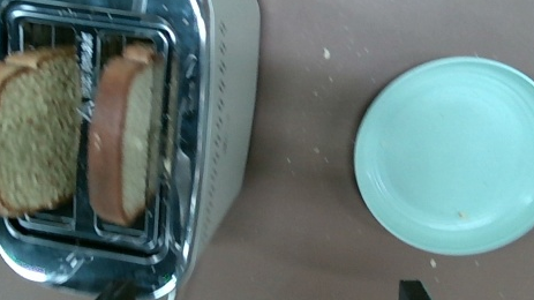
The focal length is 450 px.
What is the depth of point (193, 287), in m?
0.521
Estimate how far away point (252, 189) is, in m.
0.484
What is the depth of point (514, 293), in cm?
48.2
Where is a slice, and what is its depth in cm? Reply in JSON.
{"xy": [20, 118], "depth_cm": 26.7}
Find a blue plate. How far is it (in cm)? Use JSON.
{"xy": [460, 149], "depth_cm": 44.4}
